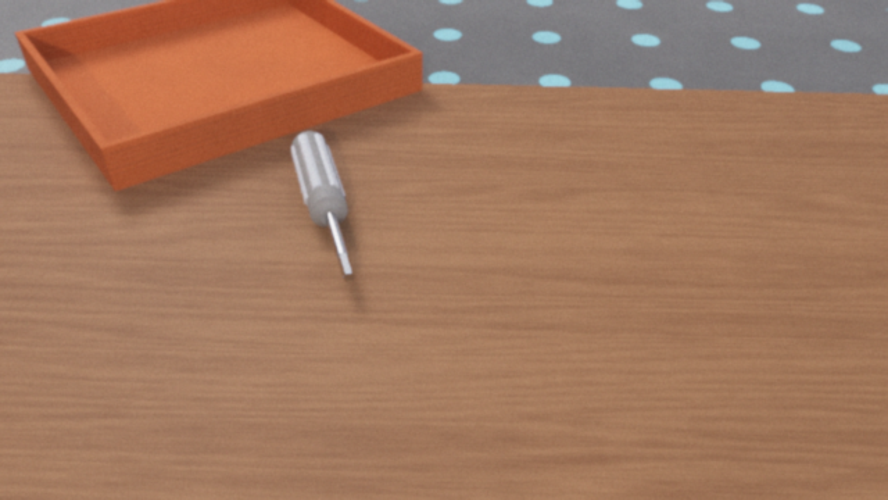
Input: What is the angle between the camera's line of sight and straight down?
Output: 51 deg.
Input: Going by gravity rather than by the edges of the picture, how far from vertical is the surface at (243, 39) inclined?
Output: 90 deg.
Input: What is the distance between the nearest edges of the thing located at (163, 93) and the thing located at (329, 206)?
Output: 0.020 m.
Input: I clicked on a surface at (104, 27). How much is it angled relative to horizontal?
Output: 90 deg.
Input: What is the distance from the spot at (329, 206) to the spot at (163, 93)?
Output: 0.127 m.
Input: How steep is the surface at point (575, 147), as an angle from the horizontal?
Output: 0 deg.
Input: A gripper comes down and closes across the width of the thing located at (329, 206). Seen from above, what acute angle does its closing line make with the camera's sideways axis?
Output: 18 deg.
